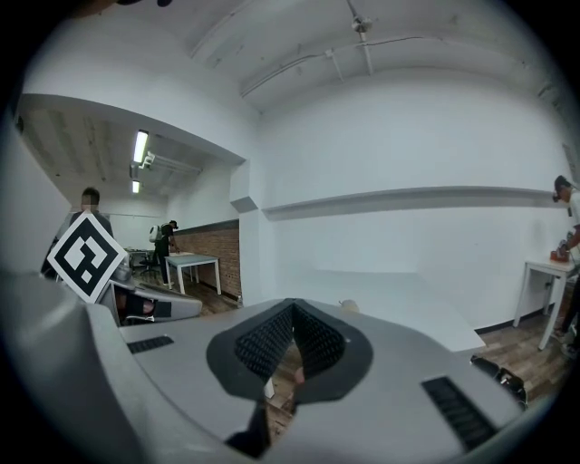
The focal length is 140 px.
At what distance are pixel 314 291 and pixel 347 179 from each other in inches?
48.38

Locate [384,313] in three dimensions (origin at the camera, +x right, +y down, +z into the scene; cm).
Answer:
(90.4, 80.8, 109.4)

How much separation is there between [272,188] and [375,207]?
45.56 inches

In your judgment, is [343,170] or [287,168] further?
[287,168]

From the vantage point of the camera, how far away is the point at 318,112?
1294 millimetres

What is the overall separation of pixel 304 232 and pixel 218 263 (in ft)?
6.360

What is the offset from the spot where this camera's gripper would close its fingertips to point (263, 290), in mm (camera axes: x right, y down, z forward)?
(-383, 697, 1545)

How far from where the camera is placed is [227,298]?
2.263 meters

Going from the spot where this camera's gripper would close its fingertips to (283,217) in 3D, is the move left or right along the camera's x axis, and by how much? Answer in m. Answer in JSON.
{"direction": "left", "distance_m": 0.124}

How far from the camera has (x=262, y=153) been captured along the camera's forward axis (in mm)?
1700

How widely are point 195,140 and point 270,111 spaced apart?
48.20 inches

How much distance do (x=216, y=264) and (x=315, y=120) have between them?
111.35 inches

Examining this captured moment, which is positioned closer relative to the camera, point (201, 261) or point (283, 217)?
point (283, 217)

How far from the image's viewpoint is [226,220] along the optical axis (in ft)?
7.095

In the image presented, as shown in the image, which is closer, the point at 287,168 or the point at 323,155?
the point at 323,155

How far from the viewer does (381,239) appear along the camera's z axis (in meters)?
1.144

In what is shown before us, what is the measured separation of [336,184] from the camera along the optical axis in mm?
1221

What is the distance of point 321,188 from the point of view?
4.248 feet

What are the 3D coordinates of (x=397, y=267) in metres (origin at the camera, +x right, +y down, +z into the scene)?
(0.957, 0.331, 1.067)

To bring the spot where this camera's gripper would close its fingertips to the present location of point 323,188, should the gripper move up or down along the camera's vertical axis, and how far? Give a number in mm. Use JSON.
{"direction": "up", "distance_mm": 483}

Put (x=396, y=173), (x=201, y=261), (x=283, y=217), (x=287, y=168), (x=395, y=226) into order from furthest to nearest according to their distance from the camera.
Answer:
(x=201, y=261), (x=283, y=217), (x=287, y=168), (x=395, y=226), (x=396, y=173)

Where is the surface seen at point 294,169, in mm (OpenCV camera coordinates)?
(4, -707, 1452)

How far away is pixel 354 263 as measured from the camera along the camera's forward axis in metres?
1.269

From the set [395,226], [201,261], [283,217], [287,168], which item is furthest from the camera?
[201,261]

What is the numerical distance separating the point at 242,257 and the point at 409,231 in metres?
1.958

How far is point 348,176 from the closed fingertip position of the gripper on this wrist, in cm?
130.6

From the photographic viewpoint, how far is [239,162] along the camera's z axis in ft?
5.454
